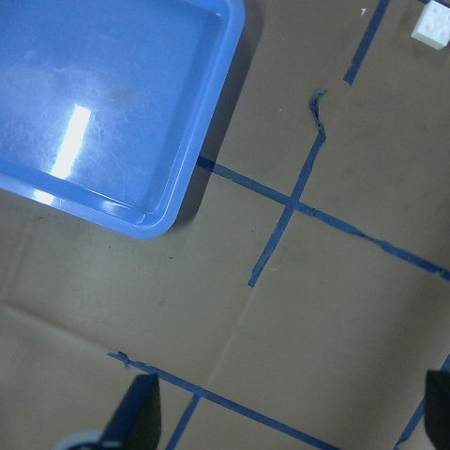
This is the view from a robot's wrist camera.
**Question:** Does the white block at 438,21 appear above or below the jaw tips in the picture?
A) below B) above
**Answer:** B)

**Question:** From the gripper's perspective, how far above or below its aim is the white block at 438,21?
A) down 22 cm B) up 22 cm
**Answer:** B)

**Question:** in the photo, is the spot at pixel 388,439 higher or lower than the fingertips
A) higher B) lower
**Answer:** B)

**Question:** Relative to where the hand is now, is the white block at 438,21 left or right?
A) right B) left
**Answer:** A)

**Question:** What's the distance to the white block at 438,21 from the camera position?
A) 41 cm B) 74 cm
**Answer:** A)

